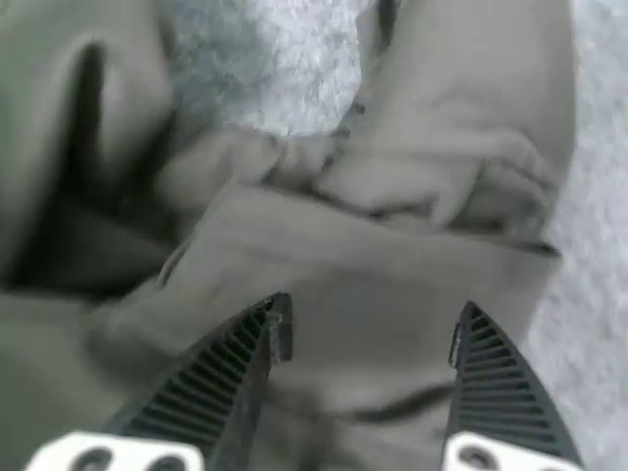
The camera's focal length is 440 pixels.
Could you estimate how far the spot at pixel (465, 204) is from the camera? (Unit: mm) About 142 millimeters.
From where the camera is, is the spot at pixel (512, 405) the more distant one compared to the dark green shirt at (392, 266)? No
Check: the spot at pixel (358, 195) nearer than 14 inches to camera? Yes
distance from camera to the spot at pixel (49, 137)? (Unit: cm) Close to 11 centimeters.
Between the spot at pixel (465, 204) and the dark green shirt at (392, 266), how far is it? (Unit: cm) Just about 3 centimeters.
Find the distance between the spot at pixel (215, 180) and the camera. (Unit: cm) Close to 15 centimeters.
